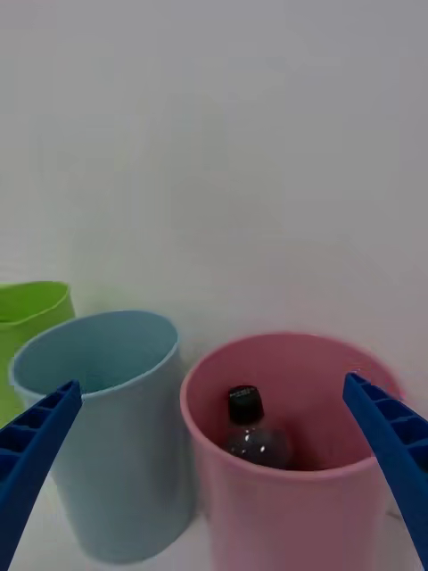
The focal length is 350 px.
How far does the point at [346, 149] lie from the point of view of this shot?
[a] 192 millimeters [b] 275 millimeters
b
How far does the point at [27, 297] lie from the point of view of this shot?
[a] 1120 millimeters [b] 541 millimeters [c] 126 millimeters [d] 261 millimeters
b
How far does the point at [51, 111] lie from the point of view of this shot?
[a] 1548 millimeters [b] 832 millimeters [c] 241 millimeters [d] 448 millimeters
d
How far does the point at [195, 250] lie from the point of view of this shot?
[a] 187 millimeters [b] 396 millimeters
b
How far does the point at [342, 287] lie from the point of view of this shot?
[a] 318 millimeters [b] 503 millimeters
a
